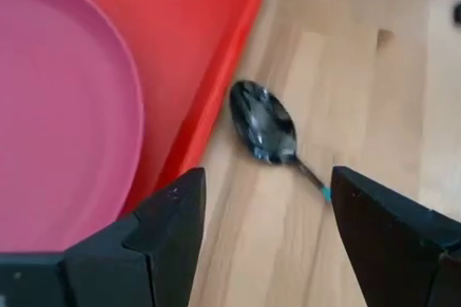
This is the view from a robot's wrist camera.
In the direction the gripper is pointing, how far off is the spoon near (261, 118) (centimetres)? Estimated 12.0 centimetres.
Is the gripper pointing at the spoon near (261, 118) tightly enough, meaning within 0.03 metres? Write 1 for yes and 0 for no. 1
